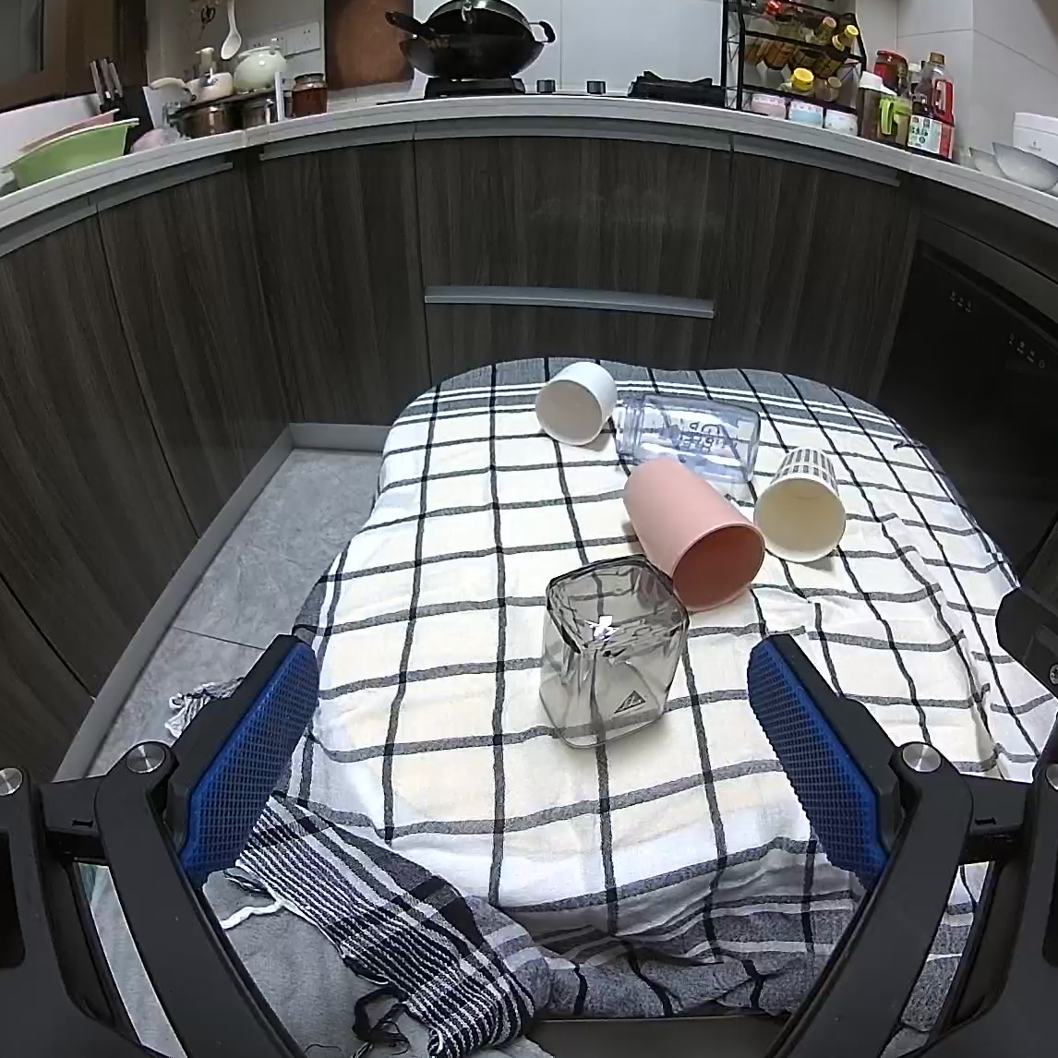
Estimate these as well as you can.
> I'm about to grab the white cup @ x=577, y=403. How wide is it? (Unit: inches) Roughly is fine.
Around 3 inches across.
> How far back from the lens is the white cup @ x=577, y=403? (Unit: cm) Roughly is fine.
About 52 centimeters from the camera.
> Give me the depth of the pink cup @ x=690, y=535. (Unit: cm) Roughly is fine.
Around 34 centimeters.
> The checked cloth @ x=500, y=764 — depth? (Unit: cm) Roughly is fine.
About 28 centimeters.
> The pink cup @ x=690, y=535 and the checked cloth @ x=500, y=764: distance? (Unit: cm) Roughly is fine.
That's roughly 18 centimeters.
